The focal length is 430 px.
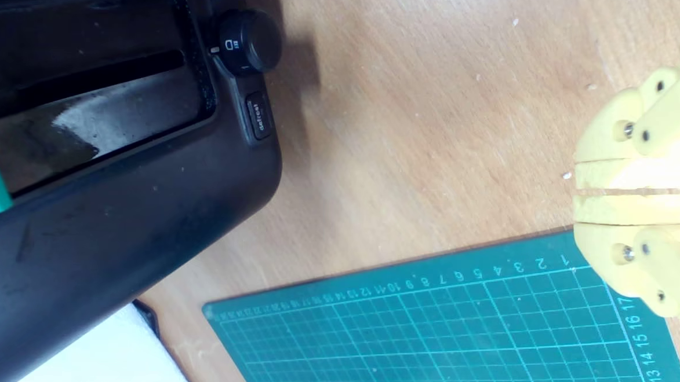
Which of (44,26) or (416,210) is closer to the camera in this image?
(44,26)

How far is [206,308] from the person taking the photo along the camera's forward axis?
513 millimetres

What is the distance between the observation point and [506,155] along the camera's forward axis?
0.272 metres

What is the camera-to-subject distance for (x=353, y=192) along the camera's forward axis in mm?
341

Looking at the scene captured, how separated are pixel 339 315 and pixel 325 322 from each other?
0.021m

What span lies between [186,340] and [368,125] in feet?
1.387

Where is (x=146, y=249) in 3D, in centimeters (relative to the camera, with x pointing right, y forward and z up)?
(-10.1, 22.5, -3.1)

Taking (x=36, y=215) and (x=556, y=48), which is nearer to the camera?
(x=36, y=215)

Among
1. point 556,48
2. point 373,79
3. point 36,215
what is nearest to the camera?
point 36,215

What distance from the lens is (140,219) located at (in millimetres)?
217

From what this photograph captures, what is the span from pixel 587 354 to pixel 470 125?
178 millimetres

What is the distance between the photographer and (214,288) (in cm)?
49.0

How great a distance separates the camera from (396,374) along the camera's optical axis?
0.399m

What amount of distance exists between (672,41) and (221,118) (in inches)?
9.47

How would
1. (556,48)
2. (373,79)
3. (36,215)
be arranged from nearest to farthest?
1. (36,215)
2. (556,48)
3. (373,79)

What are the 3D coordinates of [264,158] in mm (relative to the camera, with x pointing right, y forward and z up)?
(-52, 297, 23)

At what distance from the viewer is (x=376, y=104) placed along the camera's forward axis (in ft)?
0.985

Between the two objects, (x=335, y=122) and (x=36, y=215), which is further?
(x=335, y=122)

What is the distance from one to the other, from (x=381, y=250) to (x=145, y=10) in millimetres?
233

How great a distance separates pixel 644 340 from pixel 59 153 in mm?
342

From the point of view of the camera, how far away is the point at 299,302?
0.425m

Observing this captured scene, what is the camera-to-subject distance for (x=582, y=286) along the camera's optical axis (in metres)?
0.280

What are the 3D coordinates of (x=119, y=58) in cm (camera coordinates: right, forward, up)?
(-10.4, 20.6, 6.3)
